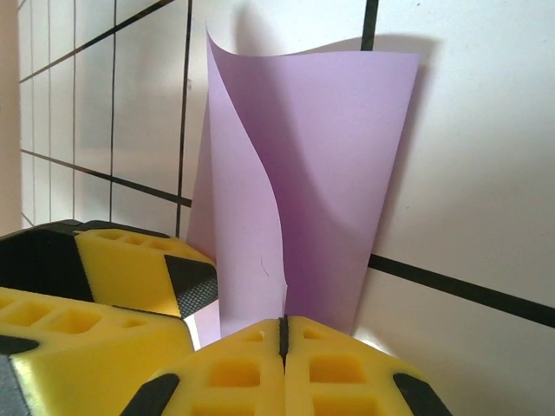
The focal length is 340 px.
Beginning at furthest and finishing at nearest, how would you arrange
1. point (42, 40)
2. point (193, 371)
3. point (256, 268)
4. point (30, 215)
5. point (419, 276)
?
point (30, 215)
point (42, 40)
point (256, 268)
point (419, 276)
point (193, 371)

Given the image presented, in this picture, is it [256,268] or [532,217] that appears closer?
[532,217]

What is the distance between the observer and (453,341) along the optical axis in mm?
81

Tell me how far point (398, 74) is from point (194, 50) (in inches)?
4.15

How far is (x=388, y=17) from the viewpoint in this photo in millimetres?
89

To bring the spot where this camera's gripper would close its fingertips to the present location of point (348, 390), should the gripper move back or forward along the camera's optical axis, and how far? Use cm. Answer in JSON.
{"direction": "back", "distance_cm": 3.5}

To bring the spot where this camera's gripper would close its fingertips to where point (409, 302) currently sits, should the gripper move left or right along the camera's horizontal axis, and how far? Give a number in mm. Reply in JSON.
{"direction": "right", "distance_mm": 32}

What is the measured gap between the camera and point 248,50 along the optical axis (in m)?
0.130

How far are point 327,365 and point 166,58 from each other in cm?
16.7

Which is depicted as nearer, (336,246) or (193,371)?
(193,371)

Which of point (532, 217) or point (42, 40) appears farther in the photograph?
point (42, 40)

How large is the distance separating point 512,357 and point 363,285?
0.037m

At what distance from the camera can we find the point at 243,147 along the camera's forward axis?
11.8 cm

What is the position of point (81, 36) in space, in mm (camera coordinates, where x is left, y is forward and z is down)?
(164, 283, -146)

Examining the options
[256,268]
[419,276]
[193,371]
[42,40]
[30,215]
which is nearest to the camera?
[193,371]

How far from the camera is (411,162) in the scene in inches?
3.40

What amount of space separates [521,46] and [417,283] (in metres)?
0.057

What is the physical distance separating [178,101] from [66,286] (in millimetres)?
99

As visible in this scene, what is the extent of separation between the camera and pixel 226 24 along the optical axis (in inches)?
5.47

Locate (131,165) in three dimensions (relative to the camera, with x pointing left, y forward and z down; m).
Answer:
(0.092, 0.216, -0.029)

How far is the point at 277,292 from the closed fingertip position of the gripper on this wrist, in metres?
0.021

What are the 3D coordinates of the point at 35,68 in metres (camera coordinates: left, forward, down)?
(0.302, 0.423, -0.178)

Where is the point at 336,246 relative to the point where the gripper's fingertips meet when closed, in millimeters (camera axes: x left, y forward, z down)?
(-16, 11, -24)

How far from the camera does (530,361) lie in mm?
70

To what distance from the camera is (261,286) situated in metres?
0.116

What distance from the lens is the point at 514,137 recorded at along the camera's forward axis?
7.0 centimetres

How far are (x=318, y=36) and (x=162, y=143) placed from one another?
0.109m
